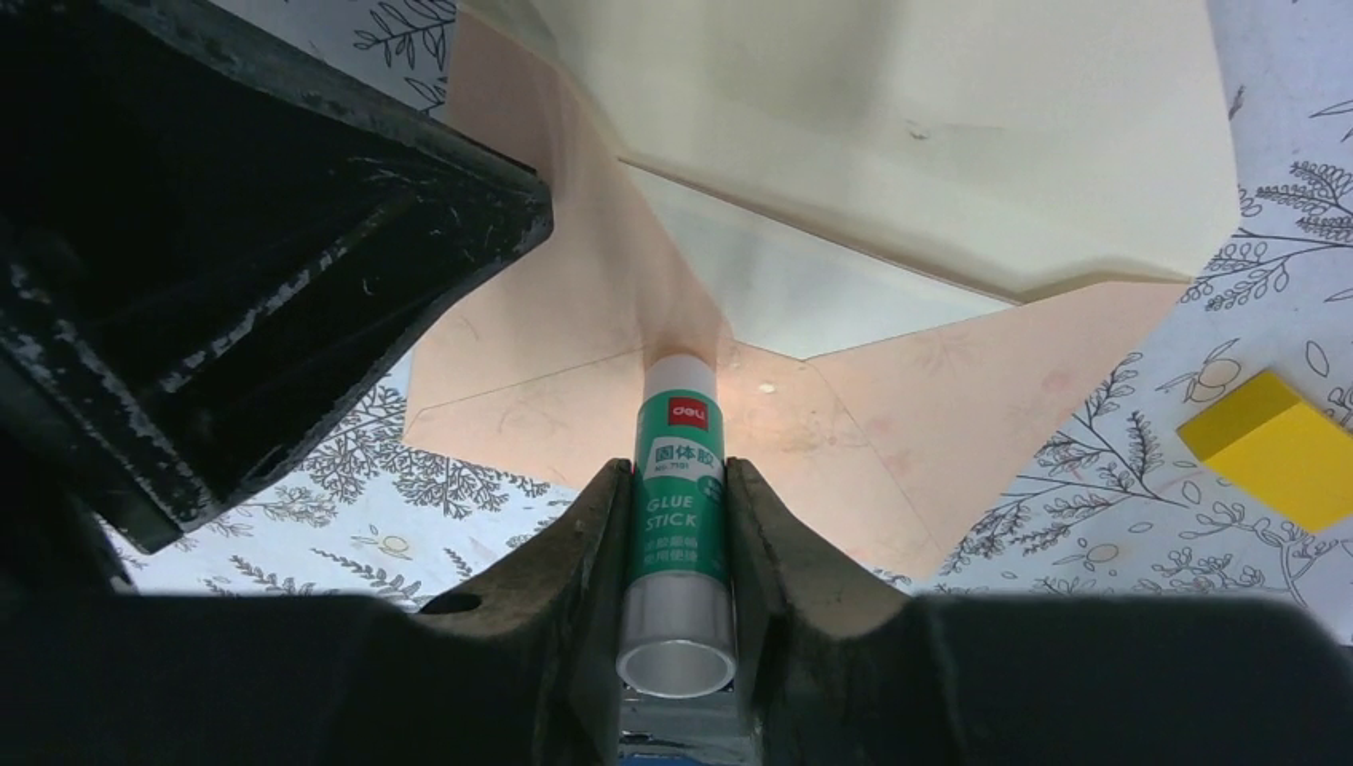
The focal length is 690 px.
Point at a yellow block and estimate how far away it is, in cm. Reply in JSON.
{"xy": [1266, 439], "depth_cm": 16.6}
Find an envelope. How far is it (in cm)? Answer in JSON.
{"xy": [903, 382], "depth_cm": 17.1}
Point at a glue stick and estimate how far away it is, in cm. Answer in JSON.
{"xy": [678, 661], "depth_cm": 11.4}
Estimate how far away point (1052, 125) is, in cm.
13.2
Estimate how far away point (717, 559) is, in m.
0.12
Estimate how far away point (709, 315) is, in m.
0.16
